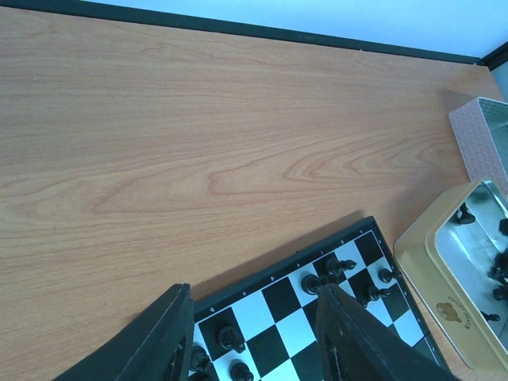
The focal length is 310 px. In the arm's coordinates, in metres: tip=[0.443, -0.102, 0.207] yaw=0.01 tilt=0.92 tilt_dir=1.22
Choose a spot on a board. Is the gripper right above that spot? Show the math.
Board: pixel (267, 305)
Spot straight below the gripper: (161, 317)
Error right in the picture: about 0.089 m
Error up in the picture: about 0.010 m
Picture right, in the arm's axes = (cos(yaw), sin(yaw)) = (cos(0.01), sin(0.01)) = (1.000, 0.010)
Picture up, in the arm's axes = (-sin(yaw), cos(yaw)) = (-0.010, 1.000)
Move = error right * picture right + error up * picture up = 0.089 * (1.000, 0.010) + 0.010 * (-0.010, 1.000) = (0.089, 0.011) m
New position = tip + move = (0.443, -0.102) + (0.089, 0.011) = (0.532, -0.091) m
Length of the move = sqrt(0.089^2 + 0.011^2) = 0.090 m
Lined up (within 0.02 m)? 0.090 >= 0.02, so no
